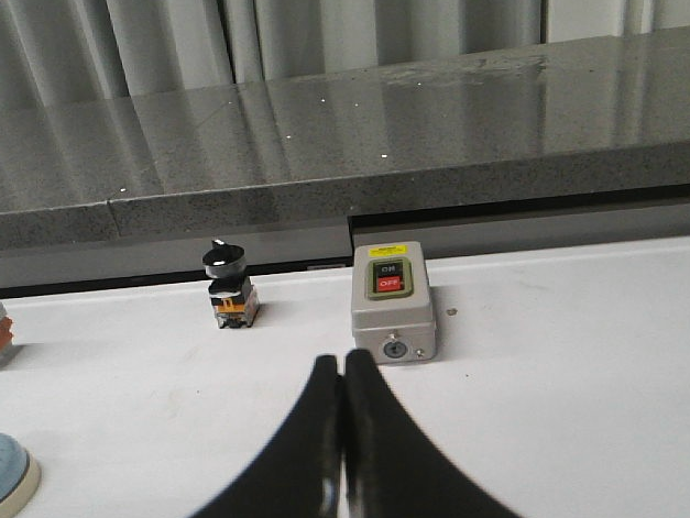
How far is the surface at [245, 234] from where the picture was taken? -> 52.6 centimetres
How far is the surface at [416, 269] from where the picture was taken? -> 41.1 centimetres
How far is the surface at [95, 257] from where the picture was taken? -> 55.0 centimetres
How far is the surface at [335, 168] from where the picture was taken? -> 50.6 centimetres
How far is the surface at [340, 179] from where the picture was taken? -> 48.0 centimetres
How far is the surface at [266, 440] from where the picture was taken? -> 35.0 centimetres
